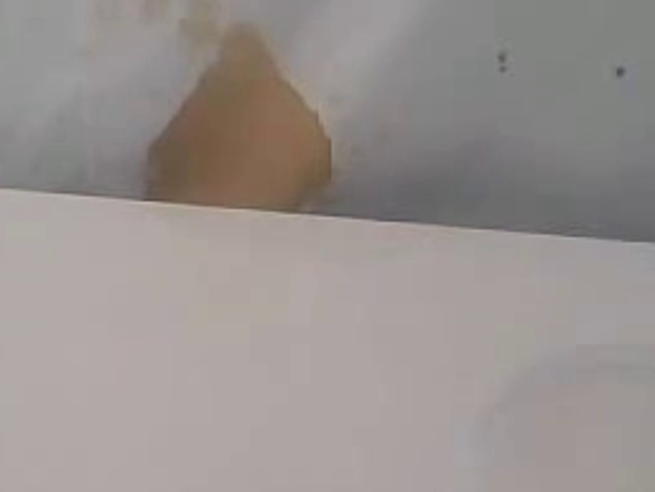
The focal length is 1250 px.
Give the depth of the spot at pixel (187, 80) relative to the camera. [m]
0.751
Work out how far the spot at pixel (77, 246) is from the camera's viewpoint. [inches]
26.5
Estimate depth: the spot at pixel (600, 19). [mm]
758
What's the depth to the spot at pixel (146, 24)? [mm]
734
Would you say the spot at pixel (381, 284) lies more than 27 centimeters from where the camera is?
yes
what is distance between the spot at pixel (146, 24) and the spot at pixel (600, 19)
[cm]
26.7
